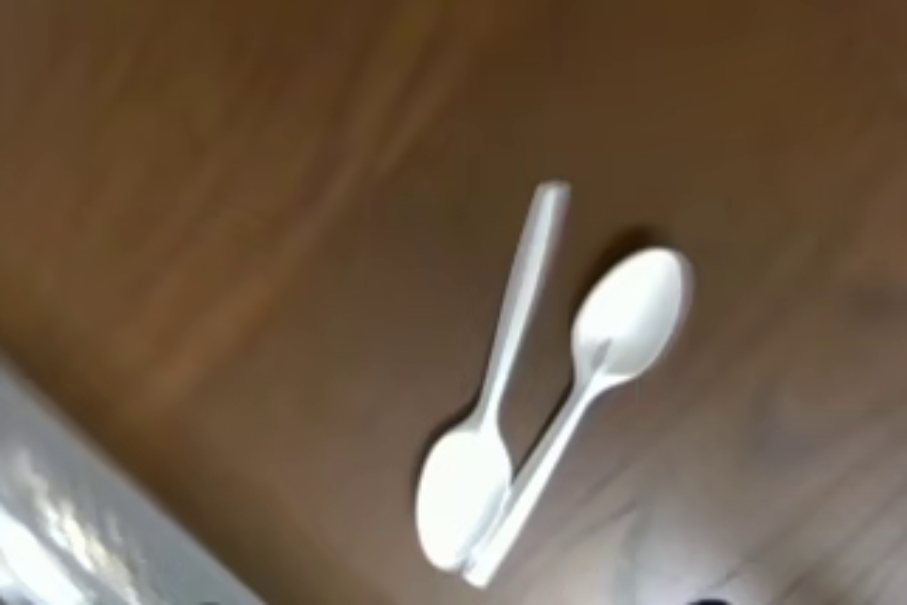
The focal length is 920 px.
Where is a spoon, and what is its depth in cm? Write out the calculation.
Position in the image: (634, 312)
Edge pixels: (464, 566), (673, 253)
Size in the image = sqrt((673 - 464)**2 + (566 - 253)**2) = 376 px
Actual size ~ 16.5 cm
Distance = focal length * actual size / size in the image = 920 * 16.5 / 376 = 40.4 cm
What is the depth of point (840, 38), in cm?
36.9
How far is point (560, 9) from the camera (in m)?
0.38
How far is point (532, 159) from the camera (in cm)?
38.7
